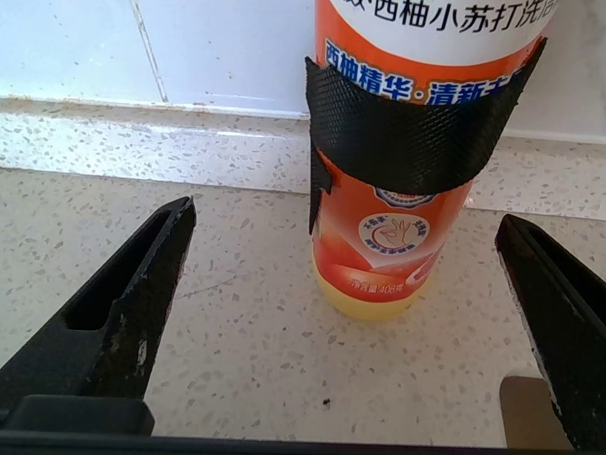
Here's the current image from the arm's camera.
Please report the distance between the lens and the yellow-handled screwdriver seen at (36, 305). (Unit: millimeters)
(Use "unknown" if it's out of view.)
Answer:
unknown
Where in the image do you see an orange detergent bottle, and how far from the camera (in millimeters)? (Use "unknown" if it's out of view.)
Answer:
(387, 253), 139 millimetres
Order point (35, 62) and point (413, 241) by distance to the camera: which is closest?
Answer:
point (413, 241)
